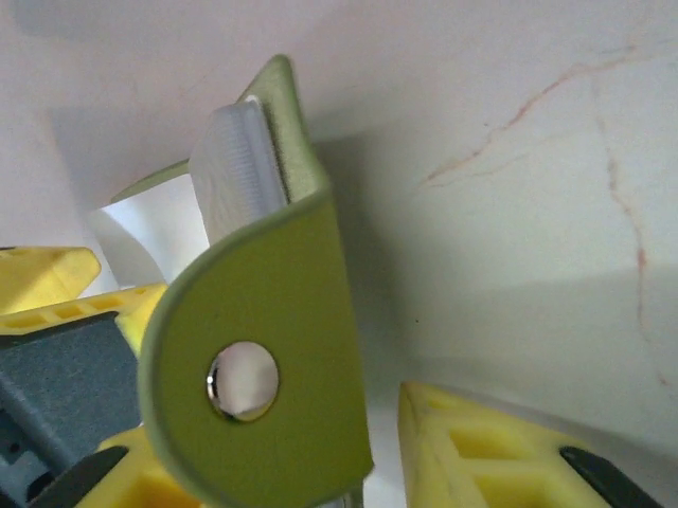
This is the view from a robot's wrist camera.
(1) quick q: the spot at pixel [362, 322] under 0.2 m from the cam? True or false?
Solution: true
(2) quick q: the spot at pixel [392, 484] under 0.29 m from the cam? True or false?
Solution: true
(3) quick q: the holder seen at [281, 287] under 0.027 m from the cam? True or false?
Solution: false
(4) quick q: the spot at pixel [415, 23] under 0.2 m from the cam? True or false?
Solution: true
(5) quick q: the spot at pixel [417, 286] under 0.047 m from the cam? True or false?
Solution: false
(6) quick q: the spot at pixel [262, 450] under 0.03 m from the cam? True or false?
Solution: false
